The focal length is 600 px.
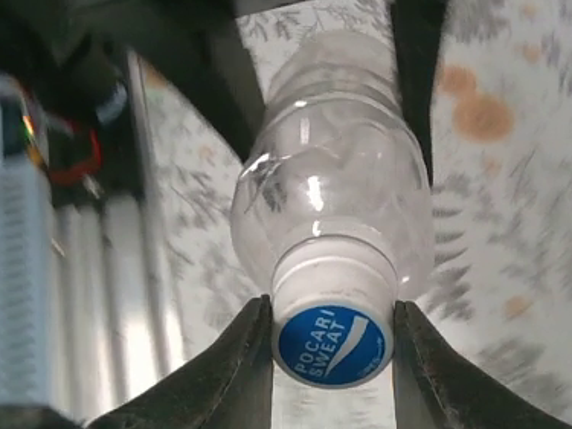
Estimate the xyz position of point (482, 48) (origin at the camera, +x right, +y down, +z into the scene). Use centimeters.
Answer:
(16.3, -13.8, 48.7)

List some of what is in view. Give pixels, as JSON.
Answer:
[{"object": "cap", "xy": [333, 338]}]

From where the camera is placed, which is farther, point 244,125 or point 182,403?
point 244,125

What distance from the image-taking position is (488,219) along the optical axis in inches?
16.29

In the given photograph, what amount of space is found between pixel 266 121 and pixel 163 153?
29.9 centimetres

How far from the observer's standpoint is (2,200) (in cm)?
48.7

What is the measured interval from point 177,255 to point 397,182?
29.0 cm

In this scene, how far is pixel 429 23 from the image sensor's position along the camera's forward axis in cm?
17.4

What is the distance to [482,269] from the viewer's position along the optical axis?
397 millimetres

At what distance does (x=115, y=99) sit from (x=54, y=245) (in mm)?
125

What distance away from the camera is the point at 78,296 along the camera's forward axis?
0.437 meters

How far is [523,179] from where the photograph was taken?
0.424m

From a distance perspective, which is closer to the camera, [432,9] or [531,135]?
[432,9]

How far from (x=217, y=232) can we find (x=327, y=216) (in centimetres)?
29.1

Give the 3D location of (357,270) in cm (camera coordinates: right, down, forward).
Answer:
(1.7, 1.3, 14.2)

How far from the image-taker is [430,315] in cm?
38.8

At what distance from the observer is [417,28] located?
6.92 inches

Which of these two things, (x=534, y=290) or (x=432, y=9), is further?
(x=534, y=290)
